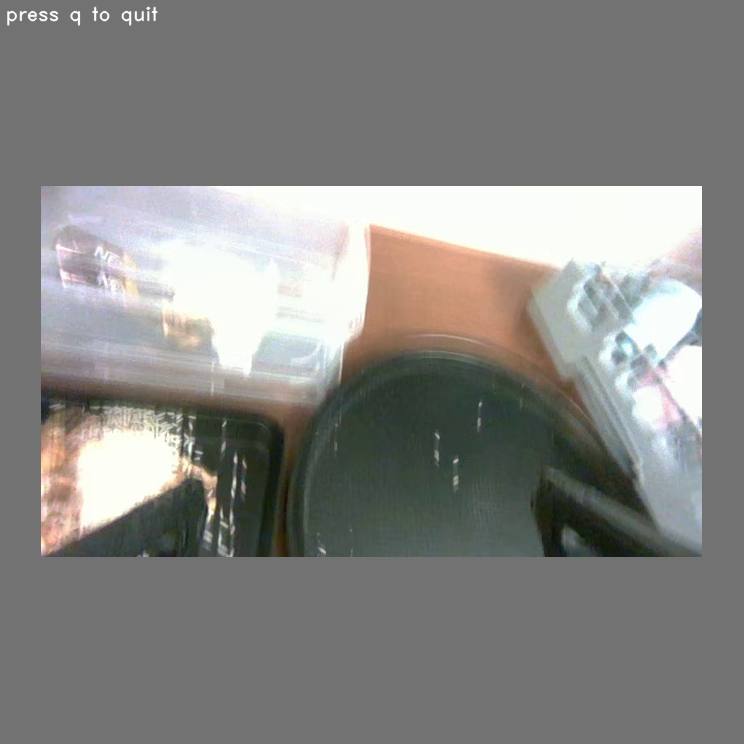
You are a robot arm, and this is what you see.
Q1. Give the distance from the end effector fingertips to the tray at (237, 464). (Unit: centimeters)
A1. 20.4cm

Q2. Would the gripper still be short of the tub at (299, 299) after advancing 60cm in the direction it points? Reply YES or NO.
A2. NO

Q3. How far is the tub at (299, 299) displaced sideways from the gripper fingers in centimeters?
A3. Left 8.2cm

